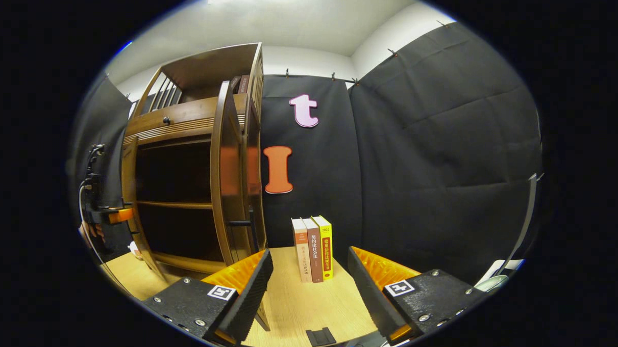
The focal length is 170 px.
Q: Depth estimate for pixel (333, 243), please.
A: Pixel (333, 243) lies at roughly 39.4 inches from the camera.
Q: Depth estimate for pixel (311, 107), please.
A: Pixel (311, 107) lies at roughly 43.5 inches from the camera.
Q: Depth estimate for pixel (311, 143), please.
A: Pixel (311, 143) lies at roughly 42.0 inches from the camera.
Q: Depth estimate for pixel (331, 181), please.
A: Pixel (331, 181) lies at roughly 41.5 inches from the camera.
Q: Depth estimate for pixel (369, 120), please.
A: Pixel (369, 120) lies at roughly 40.4 inches from the camera.
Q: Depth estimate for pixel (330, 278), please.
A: Pixel (330, 278) lies at roughly 20.7 inches from the camera.
